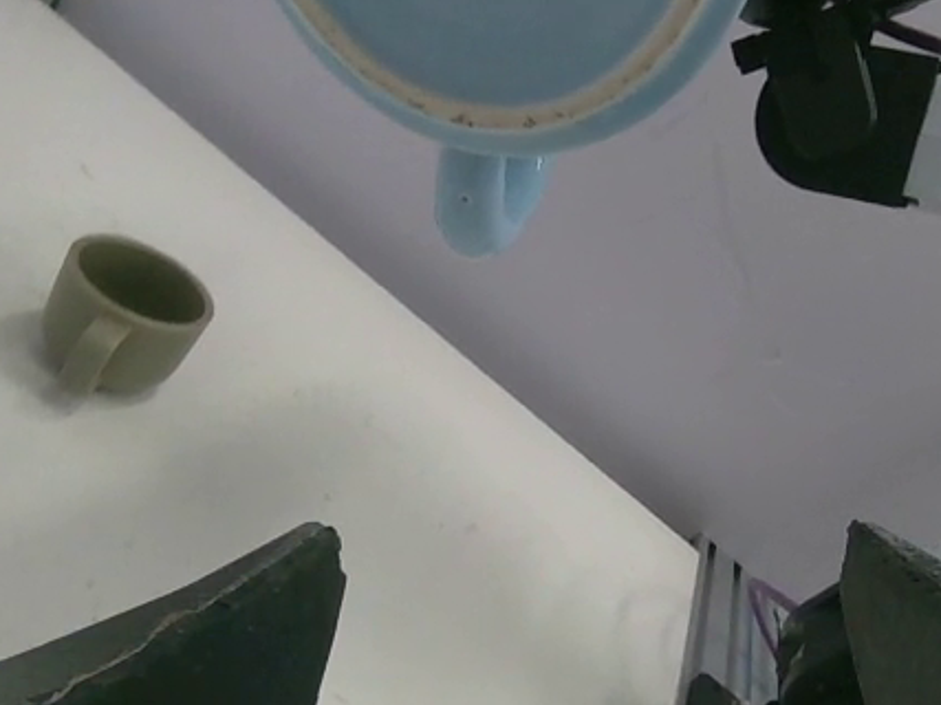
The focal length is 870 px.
> Relative to the TCP, is the light blue cup off to the right? Answer yes or no.
no
> How much farther forward along the gripper's pointing direction is the light blue cup than the fingertips?
7.8 cm
